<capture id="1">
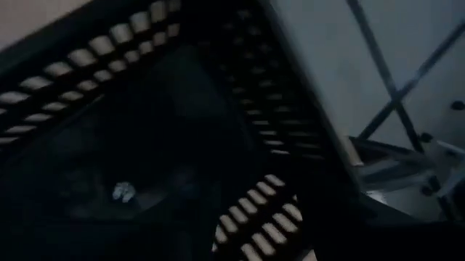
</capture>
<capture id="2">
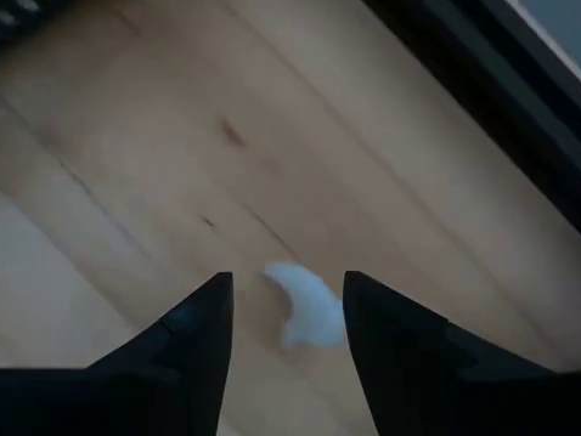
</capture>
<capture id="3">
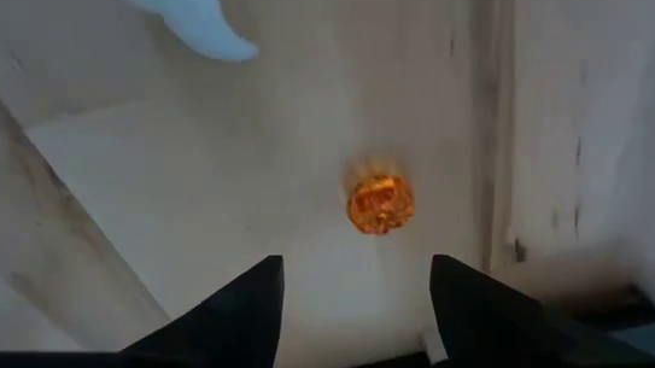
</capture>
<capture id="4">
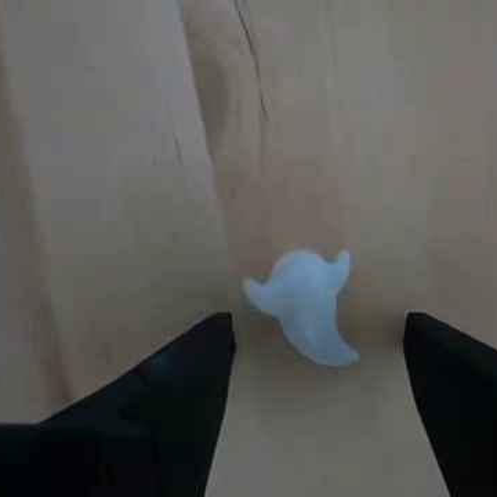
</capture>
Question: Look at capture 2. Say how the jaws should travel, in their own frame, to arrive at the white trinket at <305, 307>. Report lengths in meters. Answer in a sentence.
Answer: Shift 0.008 metres right, 0.019 metres down and 0.017 metres forward.

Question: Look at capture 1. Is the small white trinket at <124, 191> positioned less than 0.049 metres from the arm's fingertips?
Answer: No.

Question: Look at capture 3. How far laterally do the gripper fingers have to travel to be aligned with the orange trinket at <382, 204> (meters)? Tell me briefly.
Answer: Roughly 0.010 metres right for the orange trinket at <382, 204>.

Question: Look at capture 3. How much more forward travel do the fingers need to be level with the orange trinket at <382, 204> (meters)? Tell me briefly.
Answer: 0.031 metres in the pointing direction.

